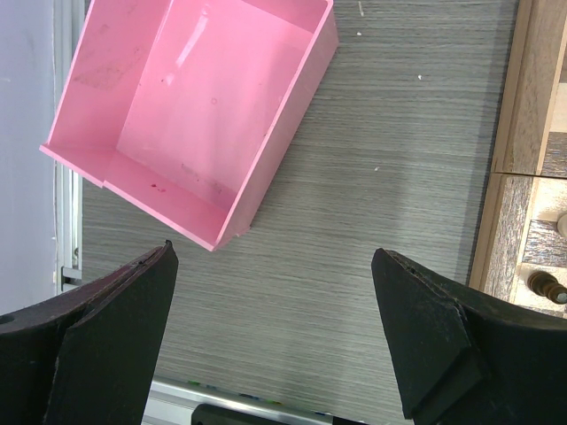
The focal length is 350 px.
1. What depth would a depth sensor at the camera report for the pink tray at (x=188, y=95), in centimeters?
It's roughly 29.1 centimeters from the lens.
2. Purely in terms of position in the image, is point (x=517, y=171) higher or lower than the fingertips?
Point (x=517, y=171) is higher in the image.
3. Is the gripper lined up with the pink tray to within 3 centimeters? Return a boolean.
False
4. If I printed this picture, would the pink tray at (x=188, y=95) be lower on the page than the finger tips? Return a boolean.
False.
